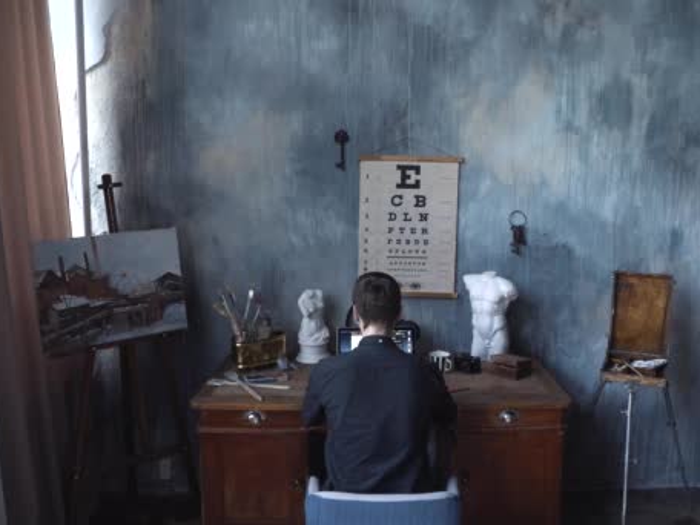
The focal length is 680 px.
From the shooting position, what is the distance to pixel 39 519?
7.62 feet

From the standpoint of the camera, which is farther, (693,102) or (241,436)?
(693,102)

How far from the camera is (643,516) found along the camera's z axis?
284cm

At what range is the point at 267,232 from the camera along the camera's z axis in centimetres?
287

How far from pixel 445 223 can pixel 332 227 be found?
483mm

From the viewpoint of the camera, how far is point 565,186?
2.86m

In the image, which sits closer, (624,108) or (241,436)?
(241,436)

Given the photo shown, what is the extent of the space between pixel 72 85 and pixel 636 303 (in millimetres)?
2426

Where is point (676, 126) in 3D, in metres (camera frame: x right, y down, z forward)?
(1.40, -0.58, 2.83)

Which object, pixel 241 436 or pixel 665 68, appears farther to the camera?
pixel 665 68

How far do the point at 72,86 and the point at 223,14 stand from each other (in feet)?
2.18

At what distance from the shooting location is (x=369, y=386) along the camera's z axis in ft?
5.88

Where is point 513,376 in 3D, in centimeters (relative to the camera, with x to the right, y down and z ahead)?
(63, 44, 256)

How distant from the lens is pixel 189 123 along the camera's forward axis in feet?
9.18

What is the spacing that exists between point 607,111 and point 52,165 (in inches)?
87.8

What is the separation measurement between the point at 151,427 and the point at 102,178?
1.09 meters

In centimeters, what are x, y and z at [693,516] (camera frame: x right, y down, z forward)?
(148, 110, 284)

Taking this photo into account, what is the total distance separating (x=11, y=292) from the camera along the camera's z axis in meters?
2.37

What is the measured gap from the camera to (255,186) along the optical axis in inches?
112

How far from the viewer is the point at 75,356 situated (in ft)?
9.03

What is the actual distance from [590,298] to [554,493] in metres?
0.92
